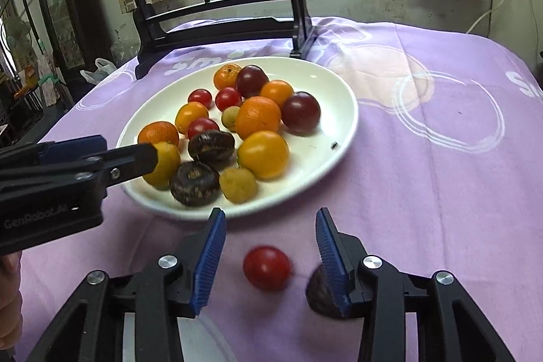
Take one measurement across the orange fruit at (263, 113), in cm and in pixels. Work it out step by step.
Actual span ≈ 4.1 cm
Endpoints: (235, 121), (280, 110)
Apparent span = sqrt((280 - 235)^2 + (121 - 110)^2) = 46 px
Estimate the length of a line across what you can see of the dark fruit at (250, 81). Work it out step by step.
Actual span ≈ 3.7 cm
Endpoints: (239, 92), (262, 70)
Apparent span = sqrt((262 - 239)^2 + (92 - 70)^2) = 32 px
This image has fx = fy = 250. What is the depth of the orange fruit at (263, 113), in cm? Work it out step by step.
Depth = focal length * actual span / apparent span = 250 * 4.1 / 46 = 22.3 cm
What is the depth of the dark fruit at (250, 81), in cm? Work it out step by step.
Depth = focal length * actual span / apparent span = 250 * 3.7 / 32 = 28.9 cm
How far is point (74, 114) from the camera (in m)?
0.389
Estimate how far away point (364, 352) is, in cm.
4.4
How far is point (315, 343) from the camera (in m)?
0.118
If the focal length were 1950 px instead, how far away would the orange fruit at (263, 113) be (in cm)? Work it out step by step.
Depth = focal length * actual span / apparent span = 1950 * 4.1 / 46 = 173.8 cm
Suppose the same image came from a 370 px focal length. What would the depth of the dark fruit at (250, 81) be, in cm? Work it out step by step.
Depth = focal length * actual span / apparent span = 370 * 3.7 / 32 = 42.8 cm
